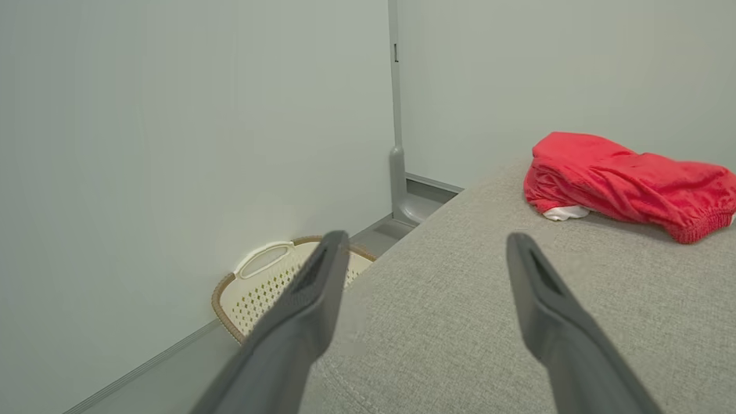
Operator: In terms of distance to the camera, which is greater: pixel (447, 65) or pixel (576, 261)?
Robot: Pixel (447, 65).
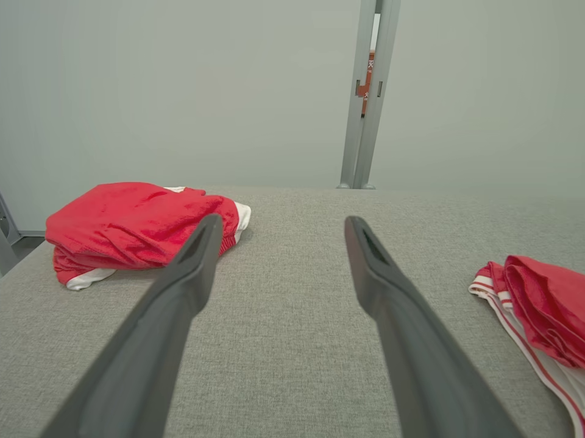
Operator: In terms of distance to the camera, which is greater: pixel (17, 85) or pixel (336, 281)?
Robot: Pixel (17, 85).
